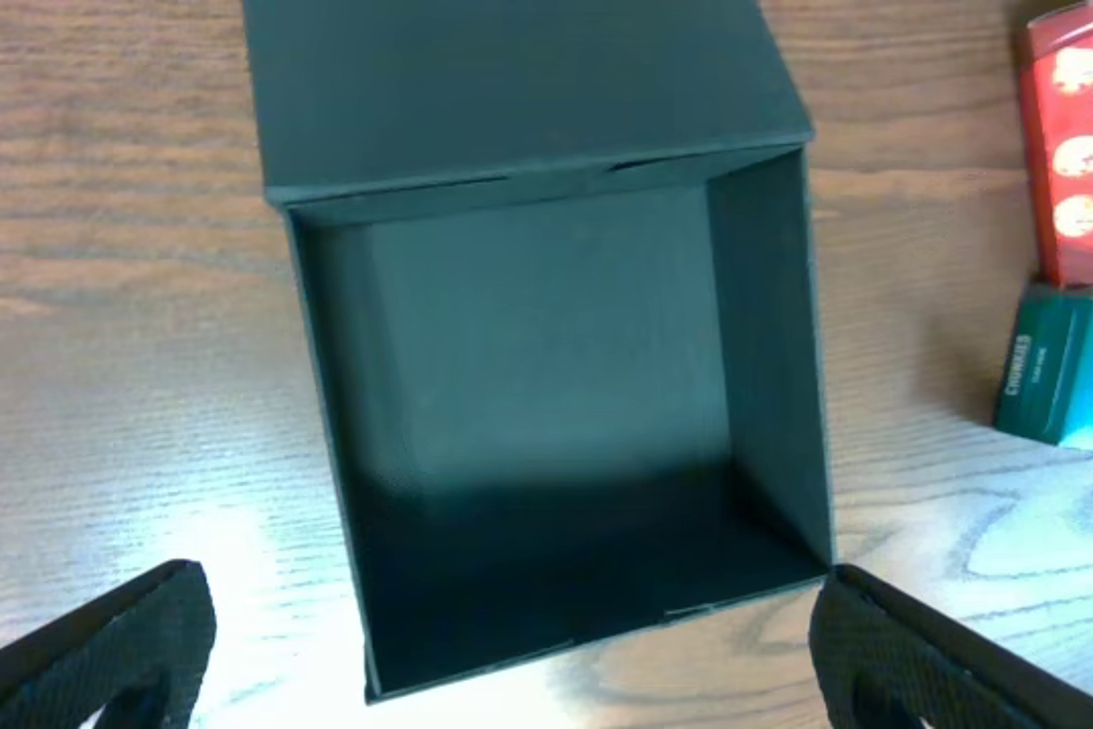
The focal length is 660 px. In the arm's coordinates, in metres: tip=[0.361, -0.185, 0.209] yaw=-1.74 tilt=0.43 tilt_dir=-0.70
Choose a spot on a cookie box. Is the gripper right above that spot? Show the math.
Cookie box: at (1075, 383)
Spot straight below the gripper: (397, 397)
Offset right in the picture ≈ 0.340 m
Offset up in the picture ≈ 0.007 m
Picture right, in the arm's axes = (cos(yaw), sin(yaw)) = (cos(-1.74), sin(-1.74)) = (-0.168, -0.986)
Picture up, in the arm's axes = (-sin(yaw), cos(yaw)) = (0.986, -0.168)
Move = offset right × picture right + offset up × picture up = 0.340 × (-0.168, -0.986) + 0.007 × (0.986, -0.168) = (-0.050, -0.336) m
Target = tip + move = (0.361, -0.185) + (-0.050, -0.336) = (0.311, -0.521) m
Distance to move = √((-0.050)² + (-0.336)²) = 0.340 m
Lined up (within 0.02 m)? 0.340 ≥ 0.02, so no
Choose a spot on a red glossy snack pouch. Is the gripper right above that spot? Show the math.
Red glossy snack pouch: at (1083, 90)
Spot straight below the gripper: (397, 397)
Offset right in the picture ≈ 0.330 m
Offset up in the picture ≈ 0.153 m
Picture right, in the arm's axes = (cos(yaw), sin(yaw)) = (cos(-1.74), sin(-1.74)) = (-0.168, -0.986)
Picture up, in the arm's axes = (-sin(yaw), cos(yaw)) = (0.986, -0.168)
Move = offset right × picture right + offset up × picture up = 0.330 × (-0.168, -0.986) + 0.153 × (0.986, -0.168) = (0.095, -0.351) m
Target = tip + move = (0.361, -0.185) + (0.095, -0.351) = (0.456, -0.536) m
Distance to move = √(0.095² + (-0.351)²) = 0.364 m
Lined up (within 0.02 m)? 0.364 ≥ 0.02, so no
